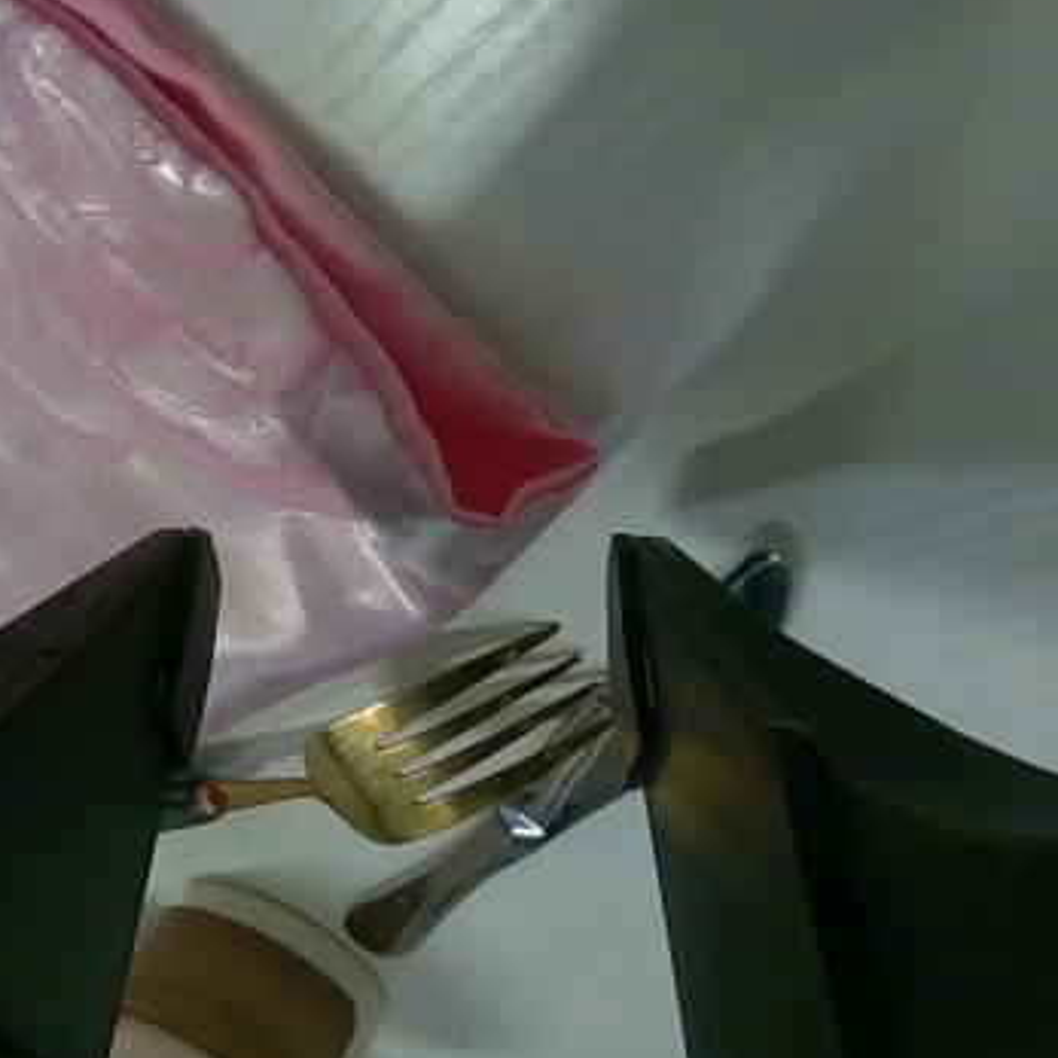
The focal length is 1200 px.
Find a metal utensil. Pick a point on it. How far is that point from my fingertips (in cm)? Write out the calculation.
Where the fingertips would meet: at (406, 559), depth ≈ 14.9 cm
Metal utensil: at (376, 772), depth ≈ 19.5 cm
Forward = object depth − fingertip depth = 19.5 − 14.9 = 4.6 cm
Right of the fingertips ≈ -0.7 cm
Down from the fingertips ≈ 4.1 cm
Distance = √(forward² + right² + down²) = √(4.6² + (-0.7)² + 4.1²) = 6.2 cm
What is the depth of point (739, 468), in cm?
14.5
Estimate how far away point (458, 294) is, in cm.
14.6
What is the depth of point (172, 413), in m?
0.162
